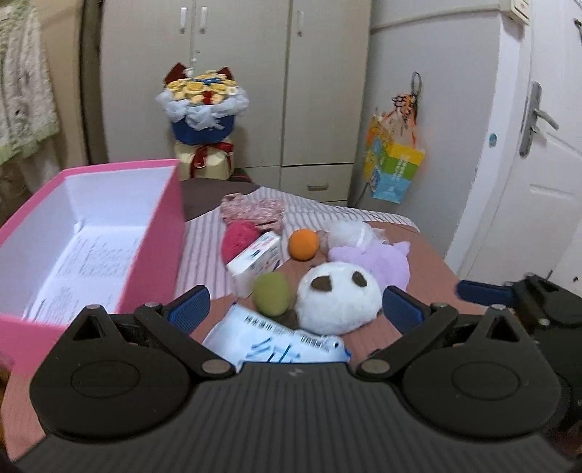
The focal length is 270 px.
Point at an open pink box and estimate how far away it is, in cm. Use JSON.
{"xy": [91, 233], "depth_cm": 34.8}
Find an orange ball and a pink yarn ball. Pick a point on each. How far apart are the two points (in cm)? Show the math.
Orange ball: at (304, 245), depth ≈ 34.7 cm
Pink yarn ball: at (238, 238), depth ≈ 31.5 cm
Difference in the image plane ≈ 7.9 cm
Depth difference = 34.7 − 31.5 = 3.2 cm
Straight-line distance = √(difference in the image plane² + depth difference²) = √(7.9² + 3.2²) = 8.5 cm
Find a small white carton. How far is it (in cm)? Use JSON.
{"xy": [256, 260], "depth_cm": 29.2}
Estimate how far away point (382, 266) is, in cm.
30.0
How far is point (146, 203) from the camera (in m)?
0.361
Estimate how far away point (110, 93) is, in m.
0.727
